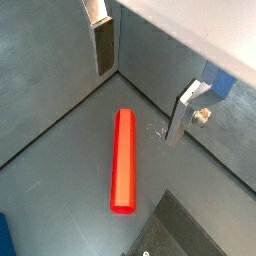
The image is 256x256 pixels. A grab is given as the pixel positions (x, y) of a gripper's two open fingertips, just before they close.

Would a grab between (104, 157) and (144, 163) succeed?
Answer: Yes

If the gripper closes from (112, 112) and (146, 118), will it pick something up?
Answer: No

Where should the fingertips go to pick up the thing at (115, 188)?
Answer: [[108, 158], [140, 160]]

